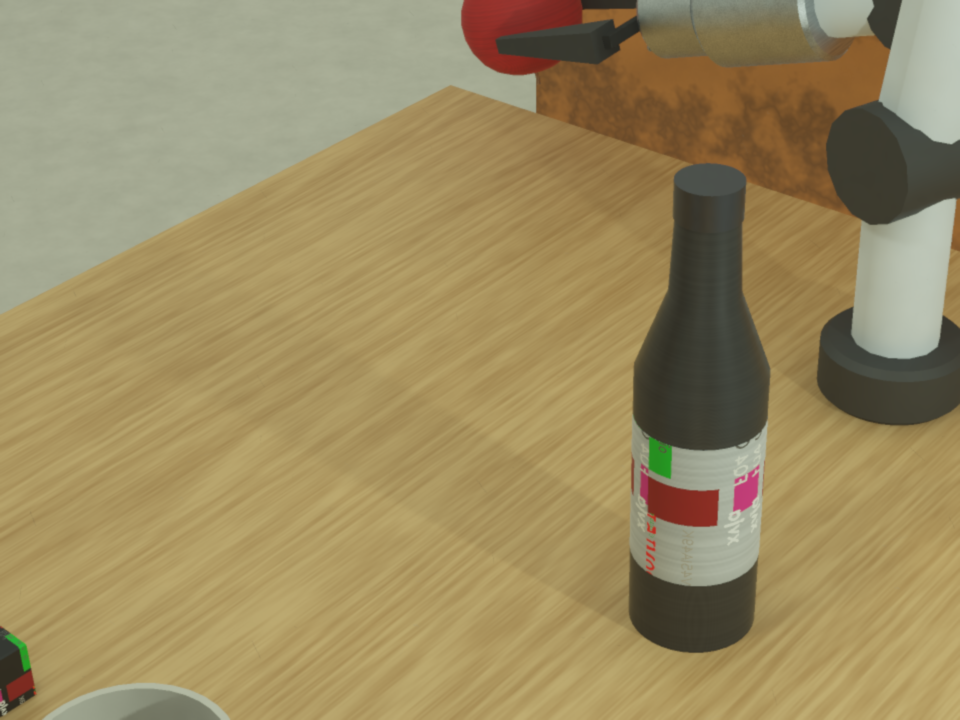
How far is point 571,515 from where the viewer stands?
980 millimetres

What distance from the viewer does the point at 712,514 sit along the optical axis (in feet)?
2.774

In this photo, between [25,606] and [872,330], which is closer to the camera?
[25,606]

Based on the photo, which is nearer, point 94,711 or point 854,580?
point 94,711

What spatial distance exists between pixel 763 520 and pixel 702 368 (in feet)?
0.611

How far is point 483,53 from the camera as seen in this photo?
126.7cm

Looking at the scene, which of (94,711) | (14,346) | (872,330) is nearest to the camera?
(94,711)

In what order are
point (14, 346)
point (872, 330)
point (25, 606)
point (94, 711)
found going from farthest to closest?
point (14, 346)
point (872, 330)
point (25, 606)
point (94, 711)

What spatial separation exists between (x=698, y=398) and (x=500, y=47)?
487mm

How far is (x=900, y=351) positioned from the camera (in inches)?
40.59

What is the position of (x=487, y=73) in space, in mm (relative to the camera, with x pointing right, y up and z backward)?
(13, 514, -3428)

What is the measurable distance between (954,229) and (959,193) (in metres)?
0.361

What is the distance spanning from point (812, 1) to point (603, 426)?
285 millimetres

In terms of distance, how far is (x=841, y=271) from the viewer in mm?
1184

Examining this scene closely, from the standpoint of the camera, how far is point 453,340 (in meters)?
1.127

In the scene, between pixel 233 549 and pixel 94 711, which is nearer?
pixel 94 711

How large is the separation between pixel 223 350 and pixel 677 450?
0.380 meters

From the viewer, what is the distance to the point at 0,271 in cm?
286.2

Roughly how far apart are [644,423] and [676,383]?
0.099 ft

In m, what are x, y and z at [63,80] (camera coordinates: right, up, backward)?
(-0.752, 0.505, -3.451)

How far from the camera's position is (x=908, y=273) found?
39.57 inches

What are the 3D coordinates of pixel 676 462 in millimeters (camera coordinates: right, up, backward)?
(86, -45, -834)

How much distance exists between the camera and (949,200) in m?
0.990
